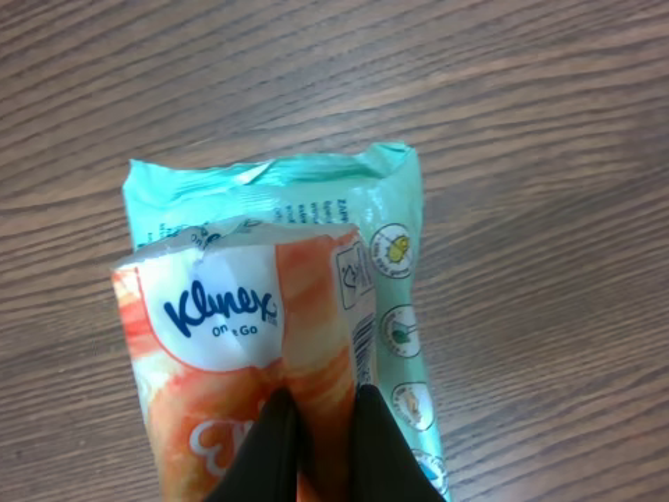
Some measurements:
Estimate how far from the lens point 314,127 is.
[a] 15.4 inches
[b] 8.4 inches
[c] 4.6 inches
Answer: [b] 8.4 inches
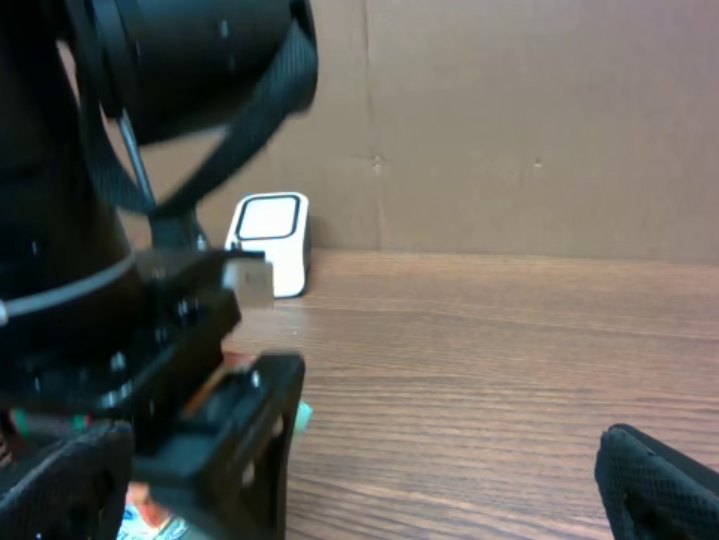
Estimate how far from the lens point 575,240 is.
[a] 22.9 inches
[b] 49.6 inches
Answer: [a] 22.9 inches
